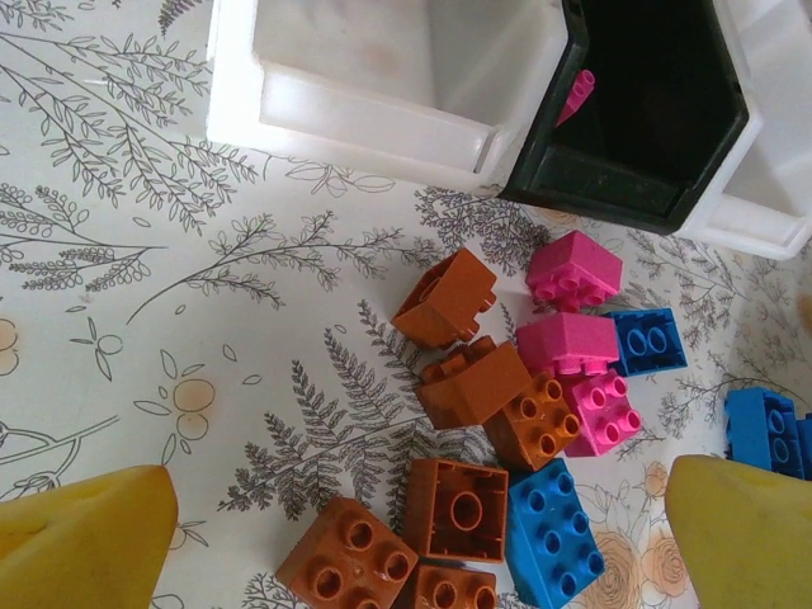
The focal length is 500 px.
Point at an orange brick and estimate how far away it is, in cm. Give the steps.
Location: (530, 430)
Endpoints: (498, 458), (564, 400)
Span in pixels = sqrt((564 - 498)**2 + (458 - 400)**2) = 88 px
True span ~ 3.7 cm
Distance = focal length * true span / span in pixels = 500 * 3.7 / 88 = 21.0 cm
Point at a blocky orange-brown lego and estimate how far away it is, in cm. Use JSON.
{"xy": [348, 563], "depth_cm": 15.2}
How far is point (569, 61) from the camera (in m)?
0.190
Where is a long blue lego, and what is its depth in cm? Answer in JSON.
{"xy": [763, 425], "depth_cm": 26.9}
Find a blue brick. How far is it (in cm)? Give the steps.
Location: (650, 343)
Endpoints: (641, 311), (651, 371)
Span in pixels = sqrt((651 - 641)**2 + (371 - 311)**2) = 61 px
True span ~ 3.1 cm
Distance = focal length * true span / span in pixels = 500 * 3.1 / 61 = 25.4 cm
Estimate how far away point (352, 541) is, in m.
0.153
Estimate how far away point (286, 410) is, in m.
0.176
